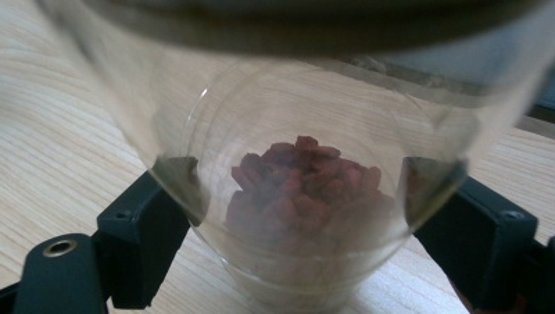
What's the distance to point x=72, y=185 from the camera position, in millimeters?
Approx. 179 millimeters.
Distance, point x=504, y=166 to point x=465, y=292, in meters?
Approx. 0.131 meters.
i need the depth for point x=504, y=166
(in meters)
Approx. 0.172 meters.
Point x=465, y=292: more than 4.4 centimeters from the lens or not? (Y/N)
Y.
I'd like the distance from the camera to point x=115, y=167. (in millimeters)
Approx. 184 millimeters.
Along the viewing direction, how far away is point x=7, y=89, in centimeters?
Approx. 23.0 centimeters.
